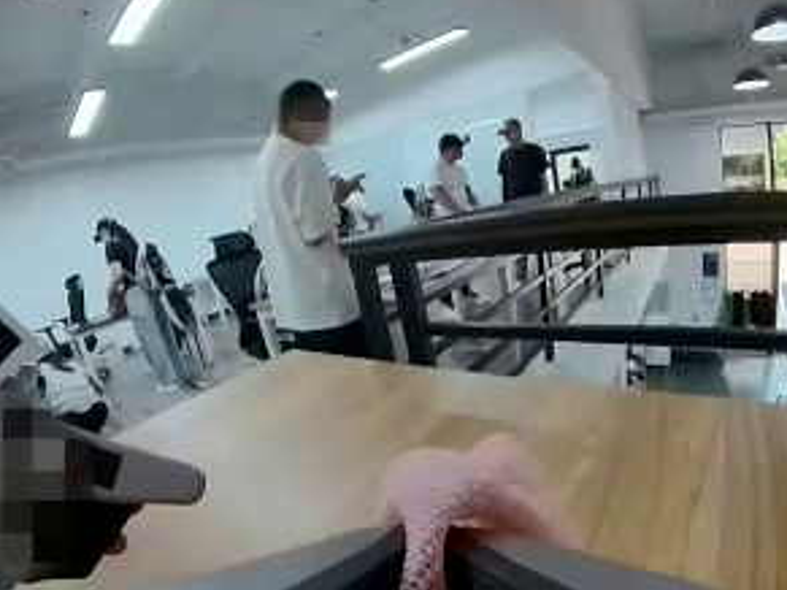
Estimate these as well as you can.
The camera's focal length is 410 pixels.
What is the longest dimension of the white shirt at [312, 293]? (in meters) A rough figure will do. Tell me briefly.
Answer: The real-world length of the white shirt at [312, 293] comes to approximately 0.7 m.
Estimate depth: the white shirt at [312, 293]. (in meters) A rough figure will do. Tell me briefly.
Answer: The camera sees the white shirt at [312, 293] at a depth of 1.4 m.
